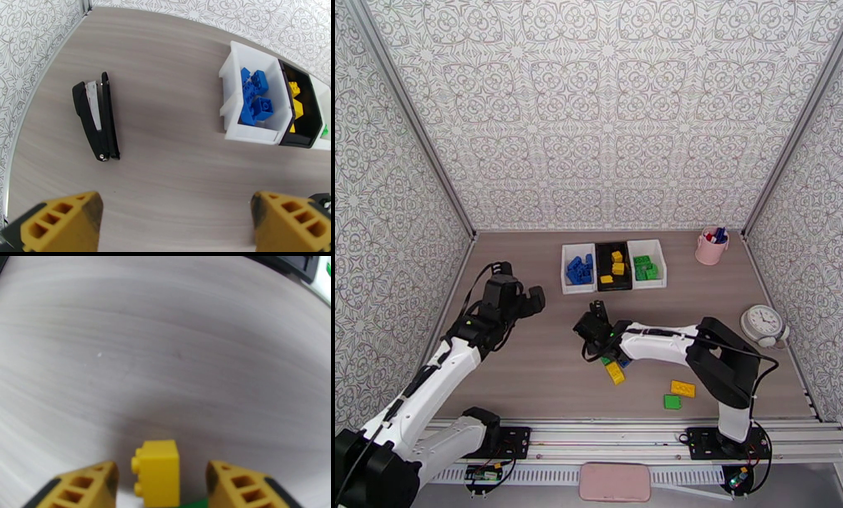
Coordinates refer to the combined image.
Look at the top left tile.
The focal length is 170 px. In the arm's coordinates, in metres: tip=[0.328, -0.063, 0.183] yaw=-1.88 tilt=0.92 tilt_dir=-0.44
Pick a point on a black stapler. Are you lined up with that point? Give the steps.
Black stapler: pixel (97, 122)
Spot straight below the gripper: (153, 198)
Error right in the picture: about -0.096 m
Error up in the picture: about 0.107 m
Picture right, in the arm's axes = (cos(yaw), sin(yaw)) = (cos(-1.88), sin(-1.88)) = (-0.304, -0.953)
Picture up, in the arm's axes = (-sin(yaw), cos(yaw)) = (0.953, -0.304)
Move = error right * picture right + error up * picture up = -0.096 * (-0.304, -0.953) + 0.107 * (0.953, -0.304) = (0.131, 0.059) m
Target = tip + move = (0.328, -0.063) + (0.131, 0.059) = (0.459, -0.004) m
Distance to move = sqrt(0.131^2 + 0.059^2) = 0.144 m
Lined up (within 0.02 m)? 0.144 >= 0.02, so no
